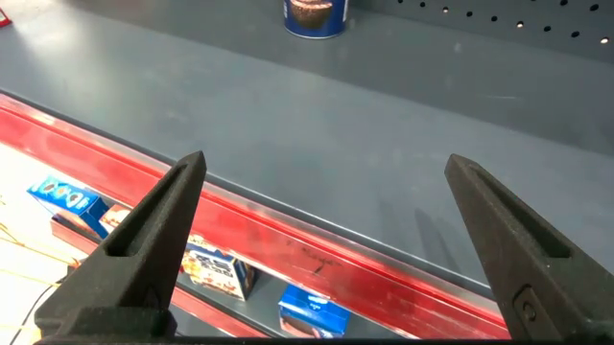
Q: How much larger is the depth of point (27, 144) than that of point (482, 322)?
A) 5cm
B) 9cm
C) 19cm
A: B) 9cm
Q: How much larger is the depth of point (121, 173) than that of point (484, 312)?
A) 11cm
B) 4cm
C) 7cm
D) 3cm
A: C) 7cm
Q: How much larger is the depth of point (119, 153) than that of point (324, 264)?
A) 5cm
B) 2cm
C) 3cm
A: C) 3cm
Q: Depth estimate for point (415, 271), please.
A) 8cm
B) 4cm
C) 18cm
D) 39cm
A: C) 18cm
